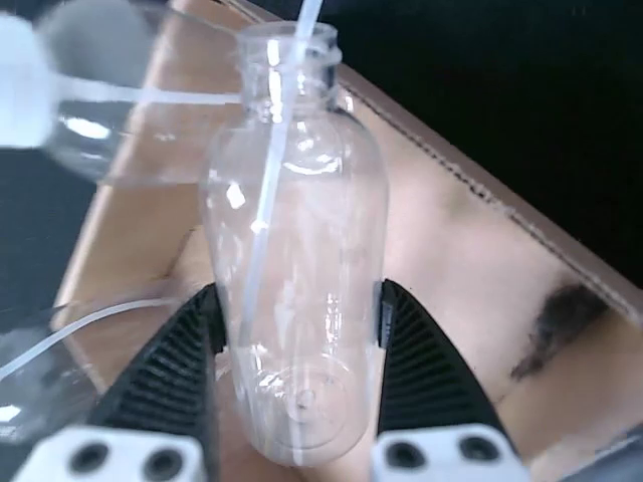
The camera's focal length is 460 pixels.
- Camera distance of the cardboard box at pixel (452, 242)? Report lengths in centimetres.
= 16.1
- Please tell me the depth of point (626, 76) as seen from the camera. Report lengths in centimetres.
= 12.6
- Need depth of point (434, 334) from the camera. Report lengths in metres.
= 0.108
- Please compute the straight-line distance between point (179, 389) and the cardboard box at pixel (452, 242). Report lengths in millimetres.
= 105
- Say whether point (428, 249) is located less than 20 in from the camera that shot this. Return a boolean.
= True
